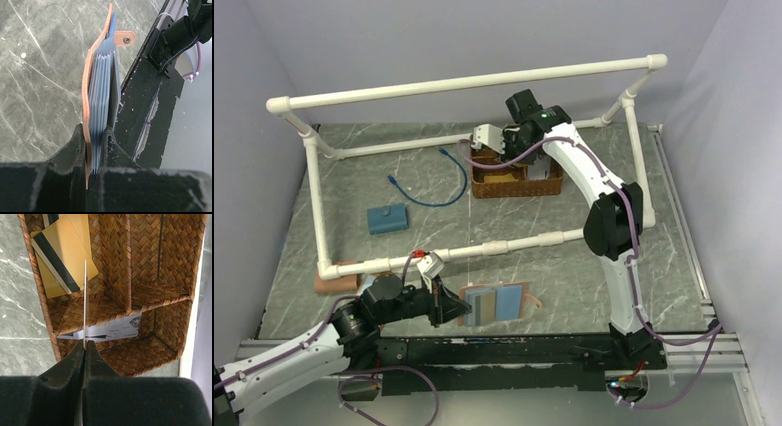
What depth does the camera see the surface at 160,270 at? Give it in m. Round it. about 0.31 metres
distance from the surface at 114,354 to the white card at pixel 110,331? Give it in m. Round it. about 0.04 metres
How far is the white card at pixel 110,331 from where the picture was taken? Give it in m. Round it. about 0.33 metres
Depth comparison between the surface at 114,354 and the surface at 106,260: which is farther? the surface at 114,354
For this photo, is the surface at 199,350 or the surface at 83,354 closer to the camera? the surface at 83,354
